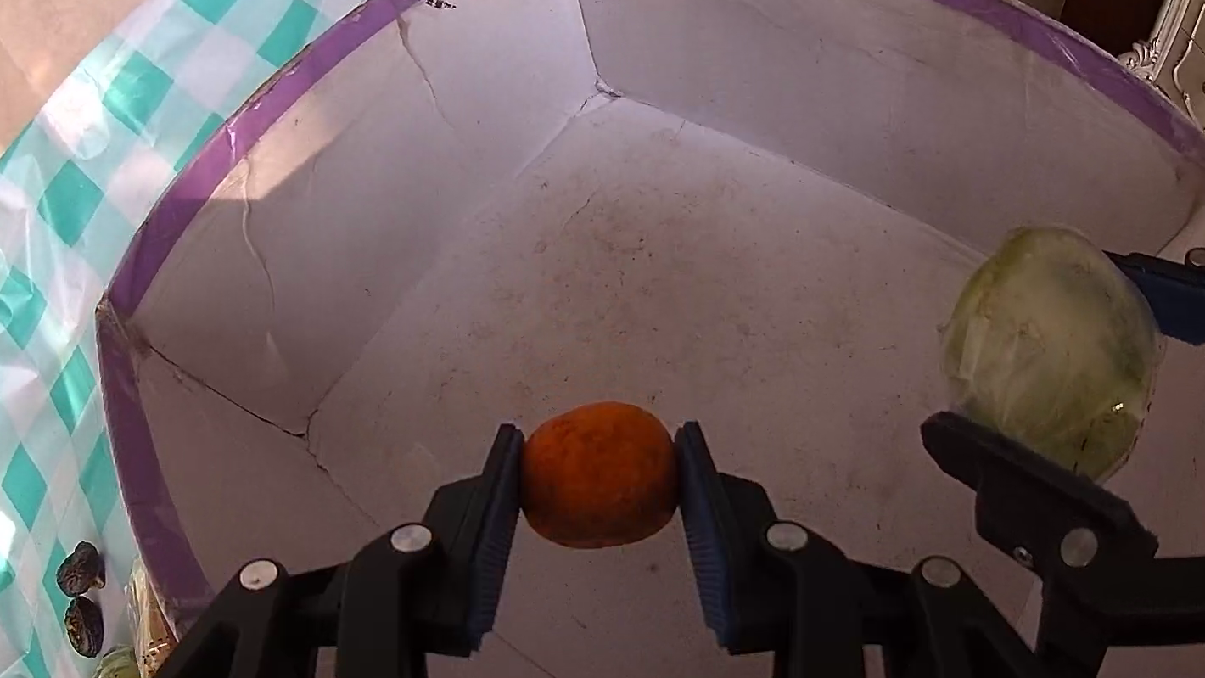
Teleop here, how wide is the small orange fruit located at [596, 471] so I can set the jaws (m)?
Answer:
0.033 metres
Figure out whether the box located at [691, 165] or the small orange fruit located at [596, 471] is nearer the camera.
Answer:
the small orange fruit
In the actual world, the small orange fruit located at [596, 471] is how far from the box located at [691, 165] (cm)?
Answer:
17.7 centimetres
